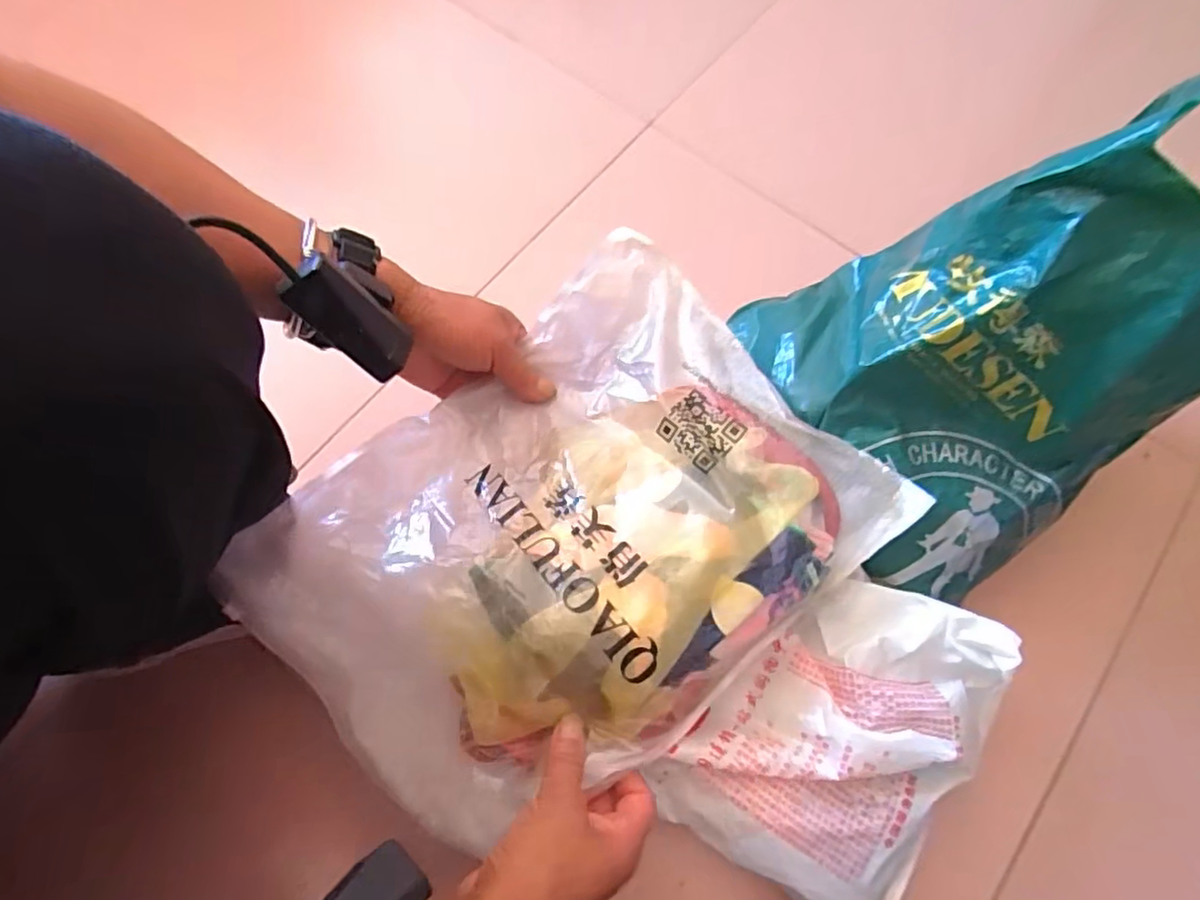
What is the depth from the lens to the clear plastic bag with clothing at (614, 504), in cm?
41.2
